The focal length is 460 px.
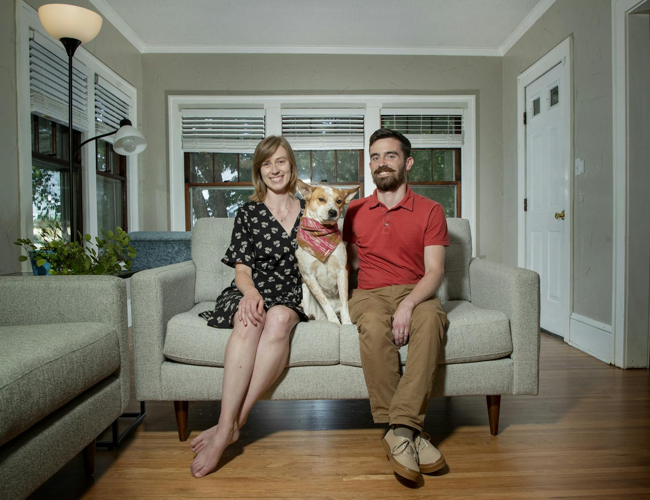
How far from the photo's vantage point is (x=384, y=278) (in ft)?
6.12

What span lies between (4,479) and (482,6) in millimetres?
4176

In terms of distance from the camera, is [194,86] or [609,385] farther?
[194,86]

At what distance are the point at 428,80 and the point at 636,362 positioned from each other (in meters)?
3.15

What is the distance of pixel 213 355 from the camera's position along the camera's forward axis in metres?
1.62

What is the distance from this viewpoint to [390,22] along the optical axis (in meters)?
4.02

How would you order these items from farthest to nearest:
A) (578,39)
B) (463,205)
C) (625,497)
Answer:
(463,205) → (578,39) → (625,497)

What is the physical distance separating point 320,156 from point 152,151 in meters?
1.68

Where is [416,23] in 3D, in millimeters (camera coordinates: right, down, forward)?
(794, -1977, 4047)

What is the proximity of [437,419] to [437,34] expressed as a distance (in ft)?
11.8

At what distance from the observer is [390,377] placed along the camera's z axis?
1.53 m

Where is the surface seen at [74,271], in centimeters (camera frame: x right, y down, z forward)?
(-98, 8, 182)

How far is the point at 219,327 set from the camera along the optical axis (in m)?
1.66

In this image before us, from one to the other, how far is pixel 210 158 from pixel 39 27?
2.10 metres

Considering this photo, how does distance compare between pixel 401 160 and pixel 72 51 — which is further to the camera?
pixel 72 51

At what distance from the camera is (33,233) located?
111 inches

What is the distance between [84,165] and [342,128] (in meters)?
2.40

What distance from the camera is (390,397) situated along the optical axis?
5.01 feet

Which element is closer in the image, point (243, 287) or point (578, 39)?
point (243, 287)

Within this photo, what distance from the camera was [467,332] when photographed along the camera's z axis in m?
1.66

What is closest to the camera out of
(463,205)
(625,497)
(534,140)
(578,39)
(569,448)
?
(625,497)

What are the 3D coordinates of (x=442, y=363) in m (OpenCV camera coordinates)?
(0.42, 0.40, 1.65)

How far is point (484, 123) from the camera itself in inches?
183
